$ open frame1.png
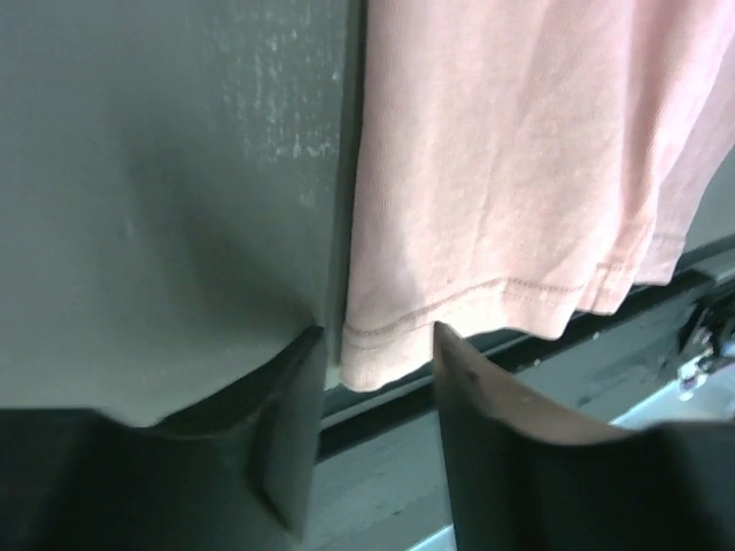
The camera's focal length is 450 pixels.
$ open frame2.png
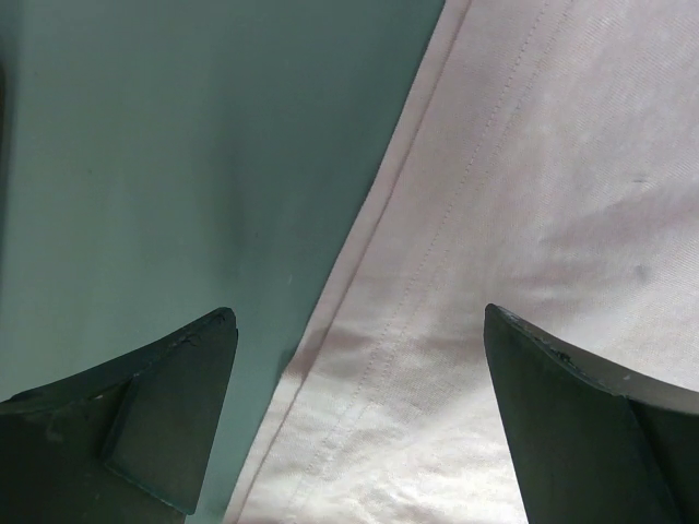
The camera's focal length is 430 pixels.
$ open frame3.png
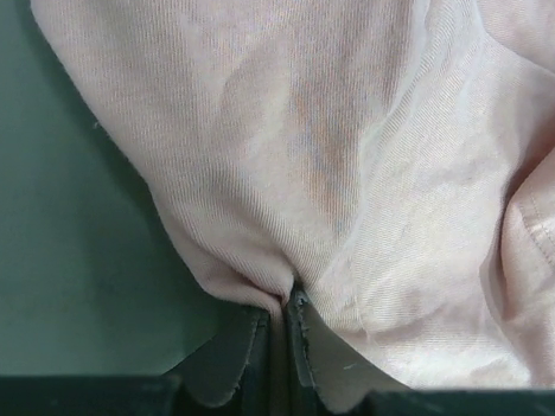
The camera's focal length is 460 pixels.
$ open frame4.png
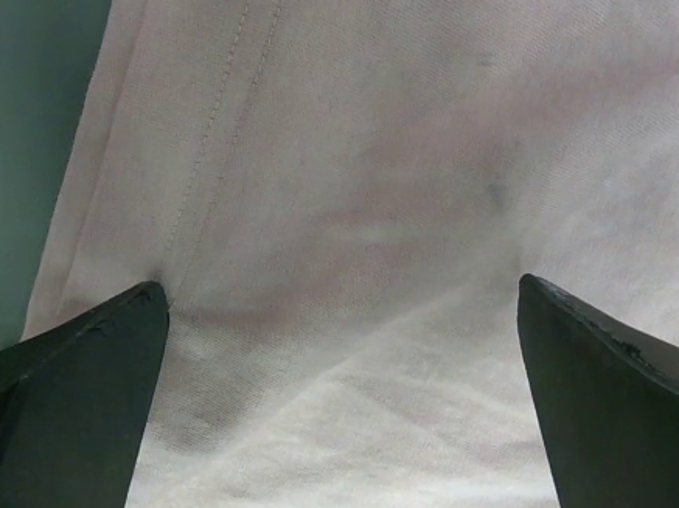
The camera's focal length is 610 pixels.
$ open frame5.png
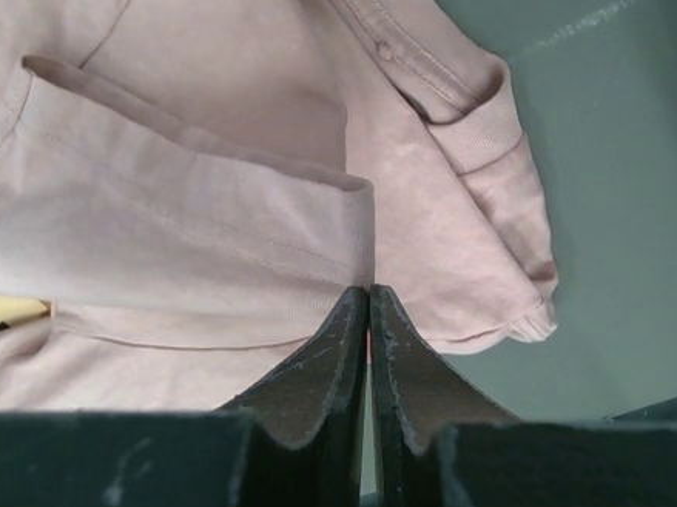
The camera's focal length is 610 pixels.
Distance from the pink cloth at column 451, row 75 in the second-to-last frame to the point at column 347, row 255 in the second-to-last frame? roughly 49 millimeters
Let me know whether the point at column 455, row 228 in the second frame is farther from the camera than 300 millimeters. no
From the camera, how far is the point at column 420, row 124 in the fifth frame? The camera is 222 millimeters from the point at column 420, row 124 in the fifth frame.
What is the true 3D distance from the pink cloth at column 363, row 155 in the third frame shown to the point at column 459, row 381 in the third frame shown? Roughly 109 millimeters.
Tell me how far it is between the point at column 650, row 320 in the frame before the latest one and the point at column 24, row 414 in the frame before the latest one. Somewhere around 149 millimeters.
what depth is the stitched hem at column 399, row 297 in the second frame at It's roughly 158 millimeters from the lens.
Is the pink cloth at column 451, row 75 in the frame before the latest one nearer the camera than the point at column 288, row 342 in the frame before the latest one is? yes
